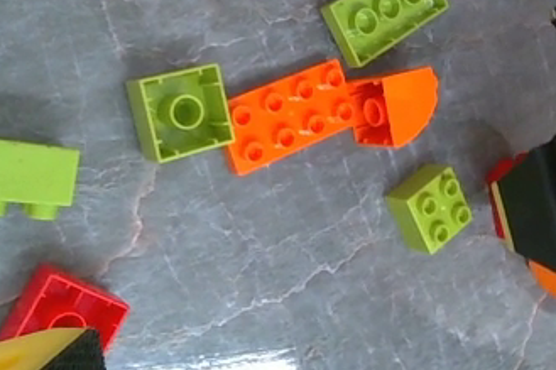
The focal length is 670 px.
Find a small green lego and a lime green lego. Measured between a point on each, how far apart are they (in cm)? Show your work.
Small green lego: at (396, 2), depth ≈ 31.9 cm
Lime green lego: at (430, 210), depth ≈ 31.9 cm
Difference in the image plane ≈ 10.1 cm
Depth difference = 31.9 - 31.9 = 0.0 cm
Straight-line distance = √(difference in the image plane² + depth difference²) = √(10.1² + 0.0²) = 10.1 cm
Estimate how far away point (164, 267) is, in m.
0.269
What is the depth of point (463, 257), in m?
0.357
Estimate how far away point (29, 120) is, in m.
0.242
